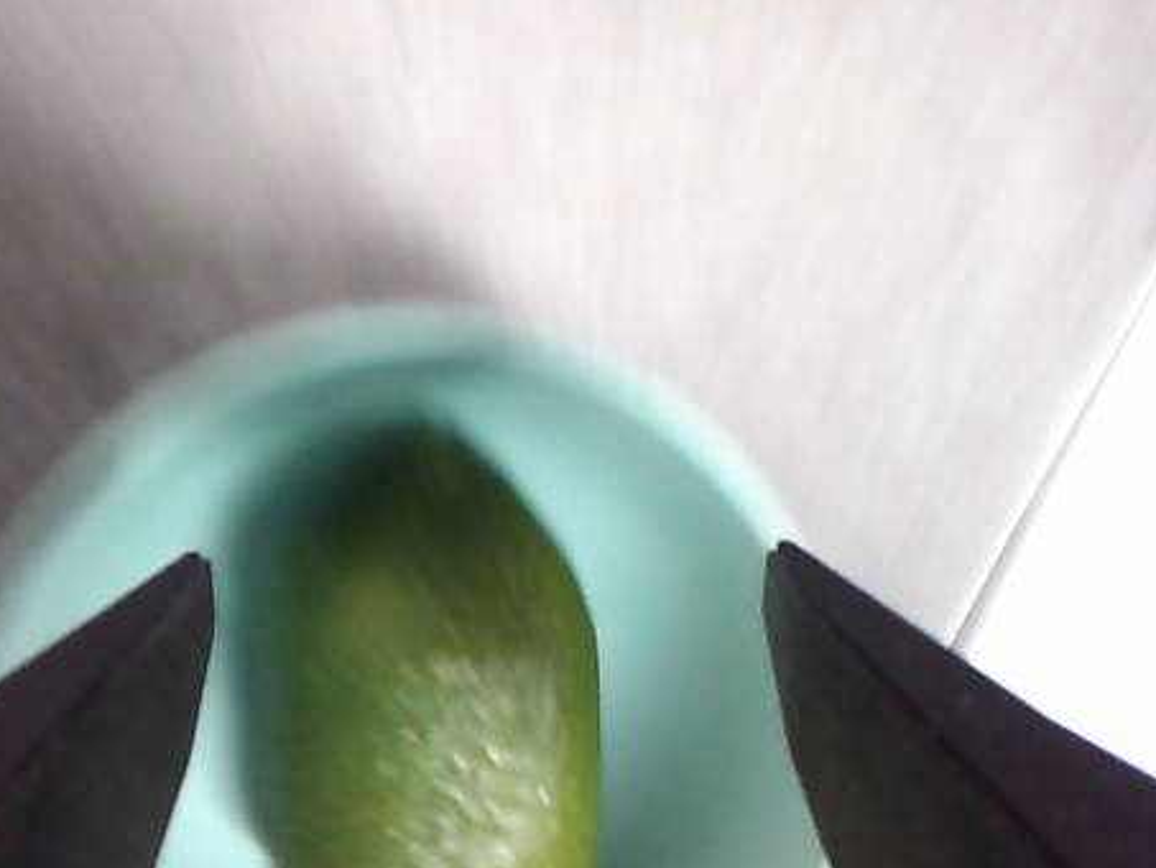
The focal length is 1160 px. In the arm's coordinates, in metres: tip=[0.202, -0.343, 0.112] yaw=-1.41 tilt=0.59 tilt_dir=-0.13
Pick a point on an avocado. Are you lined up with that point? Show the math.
Avocado: pixel (437, 713)
Where the gripper would land: (446, 572)
Offset right in the picture ≈ -0.001 m
Offset up in the picture ≈ -0.019 m
Picture right, in the arm's axes = (cos(yaw), sin(yaw)) = (cos(-1.41), sin(-1.41)) = (0.160, -0.987)
Picture up, in the arm's axes = (-sin(yaw), cos(yaw)) = (0.987, 0.160)
Move = offset right × picture right + offset up × picture up = -0.001 × (0.160, -0.987) + (-0.019) × (0.987, 0.160) = (-0.019, -0.002) m
Goal = tip + move = (0.202, -0.343) + (-0.019, -0.002) = (0.183, -0.345) m
Length of the move = √((-0.019)² + (-0.002)²) = 0.019 m
Lined up (within 0.02 m)? 0.019 < 0.02, so yes
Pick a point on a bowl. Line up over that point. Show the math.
Bowl: pixel (680, 534)
Where the gripper would land: (446, 572)
Offset right in the picture ≈ 0.038 m
Offset up in the picture ≈ 0.005 m
Picture right, in the arm's axes = (cos(yaw), sin(yaw)) = (cos(-1.41), sin(-1.41)) = (0.160, -0.987)
Picture up, in the arm's axes = (-sin(yaw), cos(yaw)) = (0.987, 0.160)
Move = offset right × picture right + offset up × picture up = 0.038 × (0.160, -0.987) + 0.005 × (0.987, 0.160) = (0.011, -0.037) m
Goal = tip + move = (0.202, -0.343) + (0.011, -0.037) = (0.213, -0.380) m
Length of the move = √(0.011² + (-0.037)²) = 0.039 m
Lined up before moving (within 0.02 m)? 0.039 ≥ 0.02, so no
